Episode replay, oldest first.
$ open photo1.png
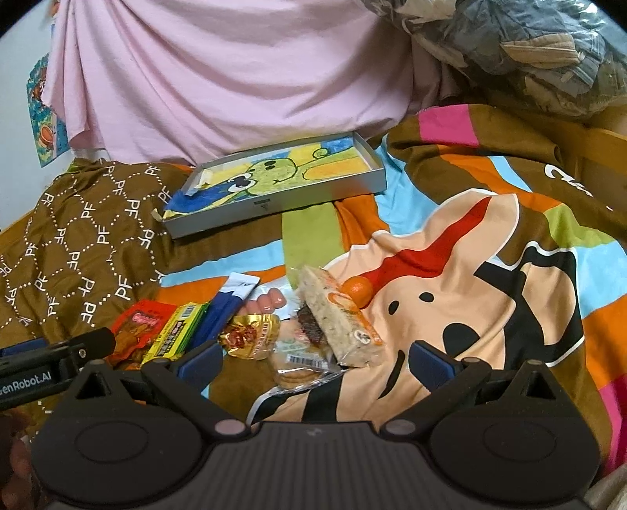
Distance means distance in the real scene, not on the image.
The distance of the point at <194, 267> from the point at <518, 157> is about 524mm.
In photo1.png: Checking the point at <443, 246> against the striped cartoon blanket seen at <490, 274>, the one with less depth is the striped cartoon blanket seen at <490, 274>.
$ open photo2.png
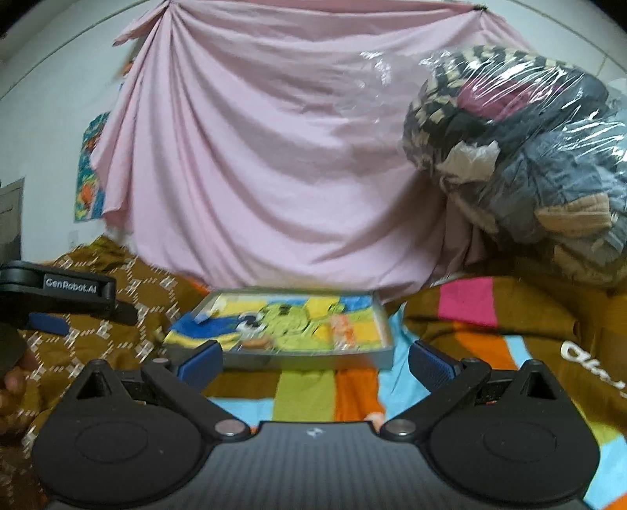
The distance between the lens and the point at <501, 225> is 412mm.
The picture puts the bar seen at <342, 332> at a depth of 434mm.
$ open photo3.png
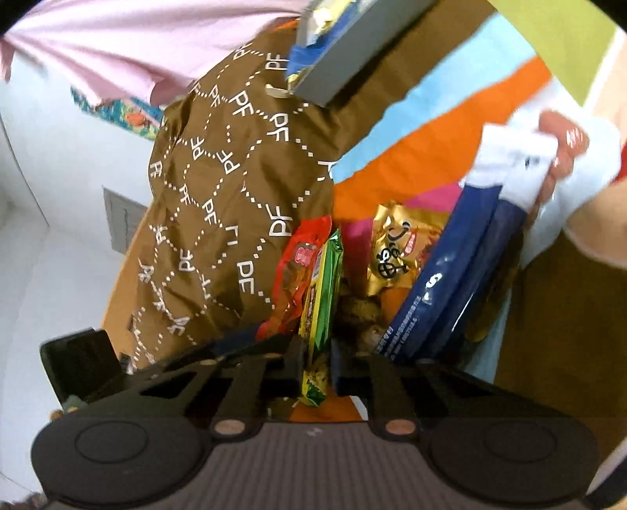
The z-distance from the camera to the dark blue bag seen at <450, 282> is 118mm.
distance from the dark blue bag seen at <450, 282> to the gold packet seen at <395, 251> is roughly 55mm
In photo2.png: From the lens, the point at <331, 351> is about 385mm away.
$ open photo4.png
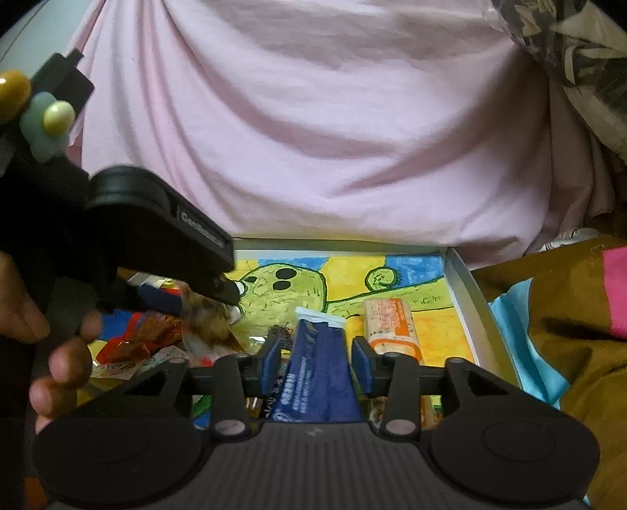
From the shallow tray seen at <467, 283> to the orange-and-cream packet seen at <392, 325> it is 103mm.
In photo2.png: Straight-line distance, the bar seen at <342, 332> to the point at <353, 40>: 733mm.
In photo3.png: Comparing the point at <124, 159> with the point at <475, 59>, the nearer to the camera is the point at <475, 59>.
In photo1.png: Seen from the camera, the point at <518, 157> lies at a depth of 336mm.
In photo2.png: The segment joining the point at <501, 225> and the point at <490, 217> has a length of 27mm.
